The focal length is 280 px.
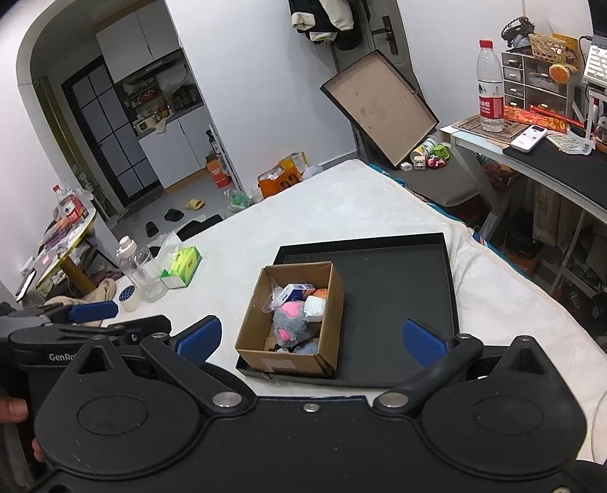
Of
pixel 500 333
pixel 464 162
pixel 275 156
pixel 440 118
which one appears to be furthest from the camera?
pixel 275 156

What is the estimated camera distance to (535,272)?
2.667 feet

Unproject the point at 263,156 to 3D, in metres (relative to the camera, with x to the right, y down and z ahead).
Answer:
(-0.329, -0.649, 1.870)

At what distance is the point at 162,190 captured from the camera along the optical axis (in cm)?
301.1

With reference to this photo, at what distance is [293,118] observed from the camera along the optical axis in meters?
1.808

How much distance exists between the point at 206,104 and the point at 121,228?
6.510 feet

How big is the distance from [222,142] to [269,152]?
1.100 ft

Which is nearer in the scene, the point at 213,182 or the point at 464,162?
the point at 464,162

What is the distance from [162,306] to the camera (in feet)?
2.583

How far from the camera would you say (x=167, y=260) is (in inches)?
32.52

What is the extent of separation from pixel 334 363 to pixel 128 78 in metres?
3.361

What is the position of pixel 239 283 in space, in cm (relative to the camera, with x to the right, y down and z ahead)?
(-19.3, 9.4, 75.4)

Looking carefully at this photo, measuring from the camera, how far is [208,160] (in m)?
2.394

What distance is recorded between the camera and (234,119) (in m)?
1.674

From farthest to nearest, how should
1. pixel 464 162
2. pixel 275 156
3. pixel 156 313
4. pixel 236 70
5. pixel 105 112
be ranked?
pixel 105 112
pixel 275 156
pixel 236 70
pixel 156 313
pixel 464 162

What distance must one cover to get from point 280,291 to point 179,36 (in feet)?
5.627

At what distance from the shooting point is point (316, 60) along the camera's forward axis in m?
1.637

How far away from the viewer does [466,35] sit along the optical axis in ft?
2.318

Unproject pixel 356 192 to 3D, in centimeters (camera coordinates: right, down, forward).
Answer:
(15.1, -18.9, 91.5)

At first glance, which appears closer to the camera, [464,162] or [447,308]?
[447,308]

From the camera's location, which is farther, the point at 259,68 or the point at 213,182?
the point at 213,182

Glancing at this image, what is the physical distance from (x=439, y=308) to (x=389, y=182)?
0.508 m

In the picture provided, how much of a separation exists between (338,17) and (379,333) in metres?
1.486
